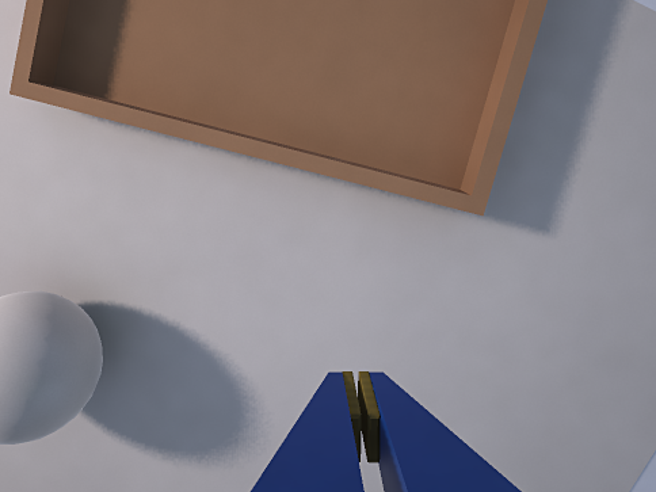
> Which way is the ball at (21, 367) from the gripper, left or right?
left
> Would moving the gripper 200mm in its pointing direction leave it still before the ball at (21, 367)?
no
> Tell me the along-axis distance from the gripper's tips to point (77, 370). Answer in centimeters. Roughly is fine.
11
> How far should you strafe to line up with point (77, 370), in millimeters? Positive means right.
-102
